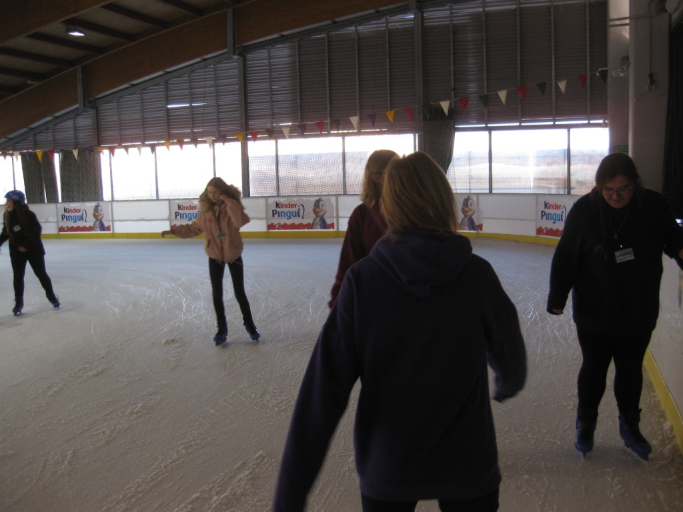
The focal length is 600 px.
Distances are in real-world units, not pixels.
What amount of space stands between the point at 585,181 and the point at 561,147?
3.10 ft

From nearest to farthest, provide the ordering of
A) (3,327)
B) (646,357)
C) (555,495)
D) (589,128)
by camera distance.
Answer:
(555,495) < (646,357) < (3,327) < (589,128)

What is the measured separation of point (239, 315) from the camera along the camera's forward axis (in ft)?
19.0

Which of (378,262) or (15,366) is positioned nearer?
(378,262)

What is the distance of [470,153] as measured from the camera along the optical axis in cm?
1429

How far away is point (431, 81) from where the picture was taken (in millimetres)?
14141

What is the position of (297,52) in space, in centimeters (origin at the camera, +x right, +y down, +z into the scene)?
(-112, -515, 1521)

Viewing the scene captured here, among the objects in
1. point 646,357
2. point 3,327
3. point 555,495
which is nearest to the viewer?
point 555,495

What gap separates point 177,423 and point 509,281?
4.94 m

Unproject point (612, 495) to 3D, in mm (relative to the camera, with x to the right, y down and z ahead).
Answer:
(1038, 915, 2305)

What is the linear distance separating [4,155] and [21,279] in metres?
13.9

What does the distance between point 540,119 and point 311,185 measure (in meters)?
5.87

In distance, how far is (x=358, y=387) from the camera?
142 inches

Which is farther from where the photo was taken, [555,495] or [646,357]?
[646,357]

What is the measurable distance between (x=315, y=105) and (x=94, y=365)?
12.0 m

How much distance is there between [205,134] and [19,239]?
10708 millimetres

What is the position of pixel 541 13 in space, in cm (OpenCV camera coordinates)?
(441, -535, 1329)

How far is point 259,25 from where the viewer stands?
14.8 m

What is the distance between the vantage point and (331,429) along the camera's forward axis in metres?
1.25

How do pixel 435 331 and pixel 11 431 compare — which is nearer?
pixel 435 331

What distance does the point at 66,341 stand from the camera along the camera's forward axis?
496 cm

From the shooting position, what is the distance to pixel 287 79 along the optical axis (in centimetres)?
1538

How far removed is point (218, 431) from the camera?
9.97ft
